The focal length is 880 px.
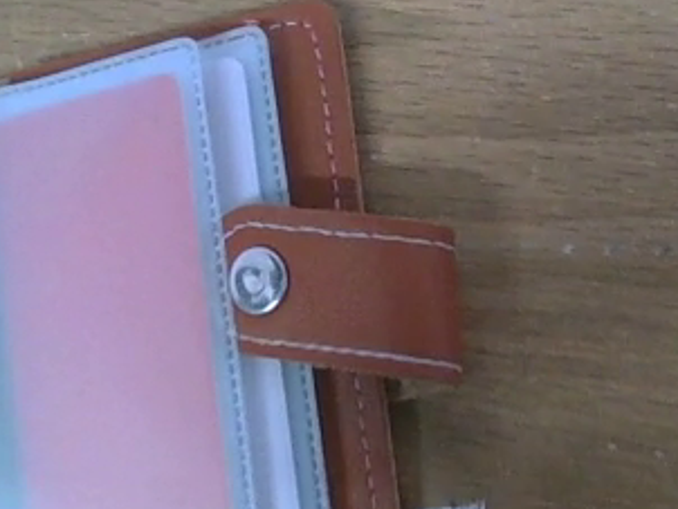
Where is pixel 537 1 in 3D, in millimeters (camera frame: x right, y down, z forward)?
(29, -37, 131)

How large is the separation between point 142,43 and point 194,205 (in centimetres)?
3.7

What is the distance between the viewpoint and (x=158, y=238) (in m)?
0.134

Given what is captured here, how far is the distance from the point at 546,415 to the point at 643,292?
0.022 m

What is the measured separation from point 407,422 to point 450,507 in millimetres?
14

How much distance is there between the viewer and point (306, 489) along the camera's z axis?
0.411ft

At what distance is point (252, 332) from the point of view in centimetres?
12.6

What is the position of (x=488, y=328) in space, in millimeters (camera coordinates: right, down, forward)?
(22, 11, 128)

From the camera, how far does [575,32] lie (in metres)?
0.129

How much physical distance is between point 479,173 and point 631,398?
0.040 metres

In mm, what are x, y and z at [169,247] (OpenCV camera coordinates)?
(-25, -1, 133)

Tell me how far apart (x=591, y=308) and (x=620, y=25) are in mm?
41

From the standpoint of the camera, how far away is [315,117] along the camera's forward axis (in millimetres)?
135

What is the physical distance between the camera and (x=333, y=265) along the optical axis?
0.121 metres

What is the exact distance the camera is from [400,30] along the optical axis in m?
0.138

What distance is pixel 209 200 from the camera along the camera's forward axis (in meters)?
0.131

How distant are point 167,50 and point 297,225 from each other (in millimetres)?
35

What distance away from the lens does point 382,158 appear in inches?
5.38
